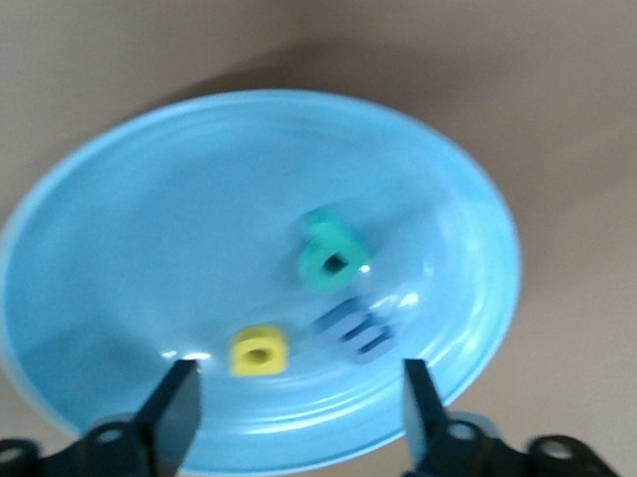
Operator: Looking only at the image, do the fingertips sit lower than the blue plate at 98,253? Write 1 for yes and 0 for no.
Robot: 1
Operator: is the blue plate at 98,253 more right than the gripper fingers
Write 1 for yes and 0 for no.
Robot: 0
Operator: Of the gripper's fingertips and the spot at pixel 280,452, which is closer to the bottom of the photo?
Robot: the spot at pixel 280,452
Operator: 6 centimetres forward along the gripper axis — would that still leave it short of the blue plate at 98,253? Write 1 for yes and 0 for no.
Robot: 0
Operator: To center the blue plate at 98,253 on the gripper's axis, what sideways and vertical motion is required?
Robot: left 7.7 centimetres, then up 3.8 centimetres
